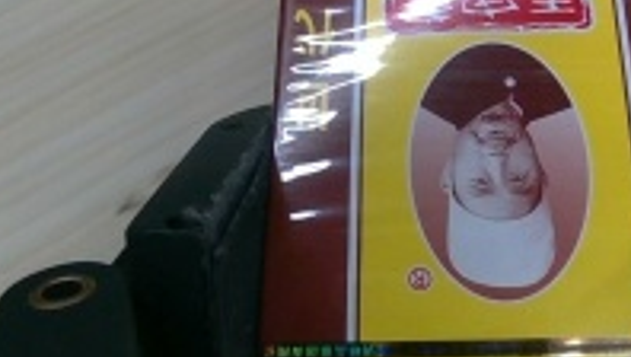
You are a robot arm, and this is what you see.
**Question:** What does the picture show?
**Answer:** A dark gripper part sits beside a shiny yellow and maroon package with an upside-down portrait of a man in a white cap, above a pale wood-grain surface.

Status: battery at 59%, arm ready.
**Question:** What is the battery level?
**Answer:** 59%

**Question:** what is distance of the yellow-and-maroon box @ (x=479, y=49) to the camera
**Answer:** 8.1 centimeters

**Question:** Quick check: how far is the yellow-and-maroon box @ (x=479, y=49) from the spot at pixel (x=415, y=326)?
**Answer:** 3.3 centimeters

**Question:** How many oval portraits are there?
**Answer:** One

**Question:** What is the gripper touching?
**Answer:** A yellow and maroon package

